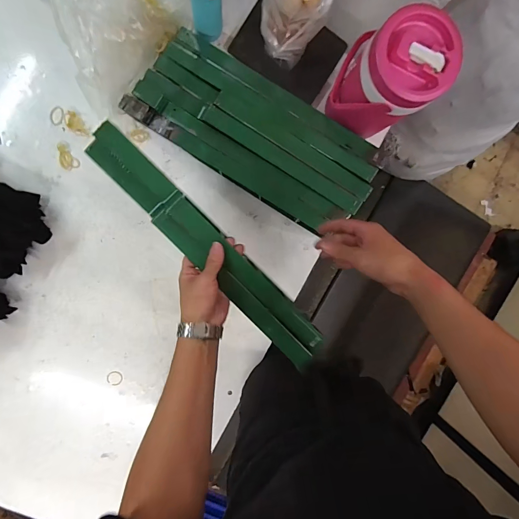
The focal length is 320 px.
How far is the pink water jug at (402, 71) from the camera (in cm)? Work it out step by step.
Endpoints: (326, 116), (456, 26)
Physical span: about 28.6 cm
Span in the image = sqrt((456 - 326)^2 + (116 - 26)^2) = 158 px
Depth = focal length * physical span / span in the image = 320 * 28.6 / 158 = 57.9 cm
